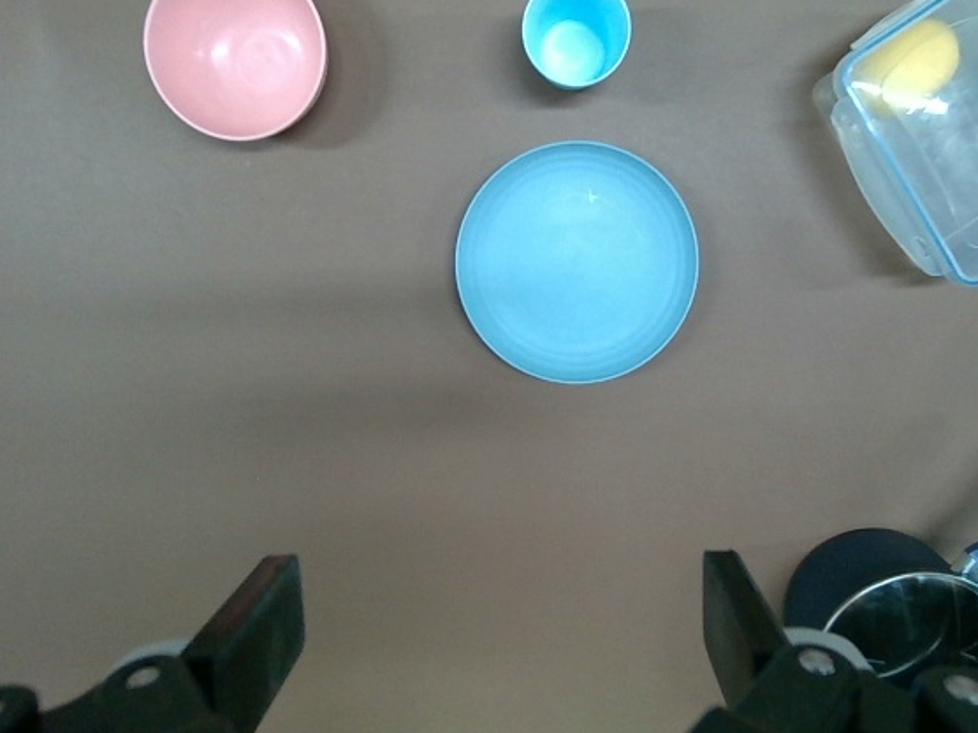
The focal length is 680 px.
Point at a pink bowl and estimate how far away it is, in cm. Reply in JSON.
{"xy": [234, 39], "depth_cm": 54.2}
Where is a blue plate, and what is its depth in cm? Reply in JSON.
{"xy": [577, 241], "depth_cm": 58.0}
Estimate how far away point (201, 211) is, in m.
0.58
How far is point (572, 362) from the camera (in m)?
0.59
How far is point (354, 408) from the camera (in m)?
0.60
